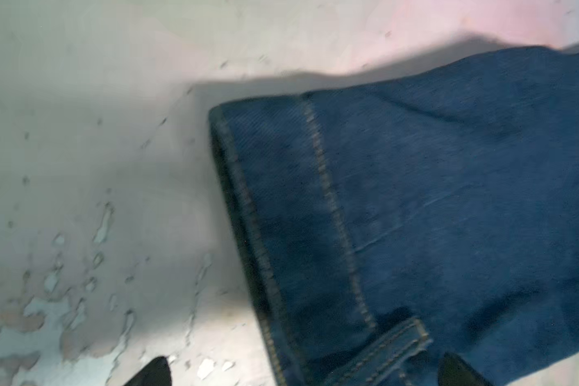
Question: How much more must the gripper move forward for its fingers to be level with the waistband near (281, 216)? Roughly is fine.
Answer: The approach-axis offset between the TCP and the waistband near (281, 216) is 5 centimeters.

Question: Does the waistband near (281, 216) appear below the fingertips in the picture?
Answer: No.

